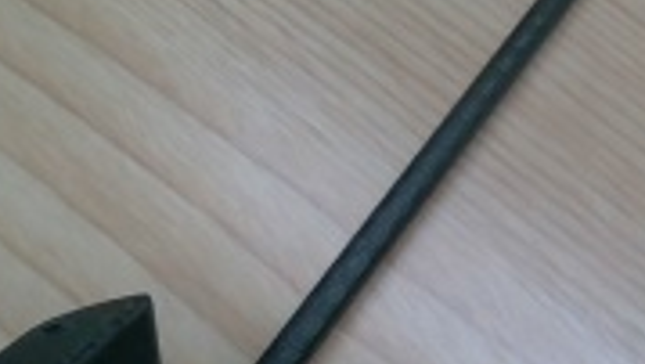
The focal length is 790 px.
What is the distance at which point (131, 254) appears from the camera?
0.113m

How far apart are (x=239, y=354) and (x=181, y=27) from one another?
55mm

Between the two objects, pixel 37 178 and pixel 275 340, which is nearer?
pixel 275 340

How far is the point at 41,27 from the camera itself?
0.136 metres

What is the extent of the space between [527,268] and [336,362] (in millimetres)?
28

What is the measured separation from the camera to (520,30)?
4.67 inches

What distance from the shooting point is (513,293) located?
100 millimetres

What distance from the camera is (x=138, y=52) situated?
0.131m

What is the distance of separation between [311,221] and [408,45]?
3.3cm

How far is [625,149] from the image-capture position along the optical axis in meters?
0.108

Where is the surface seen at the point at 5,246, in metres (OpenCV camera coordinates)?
(-0.042, 0.009, 0.117)

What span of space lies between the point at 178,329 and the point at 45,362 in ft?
0.115

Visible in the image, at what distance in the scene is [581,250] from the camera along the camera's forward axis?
0.101 metres

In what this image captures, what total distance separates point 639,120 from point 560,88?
1.3cm

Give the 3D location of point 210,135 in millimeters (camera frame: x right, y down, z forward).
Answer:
(-15, -6, 121)

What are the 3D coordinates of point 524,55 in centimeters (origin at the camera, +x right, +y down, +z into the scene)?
(3.0, -1.9, 11.6)

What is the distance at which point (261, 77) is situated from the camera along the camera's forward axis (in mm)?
125

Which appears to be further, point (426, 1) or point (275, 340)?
point (426, 1)

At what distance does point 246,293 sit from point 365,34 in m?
0.045

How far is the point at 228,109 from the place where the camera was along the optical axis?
0.123 meters
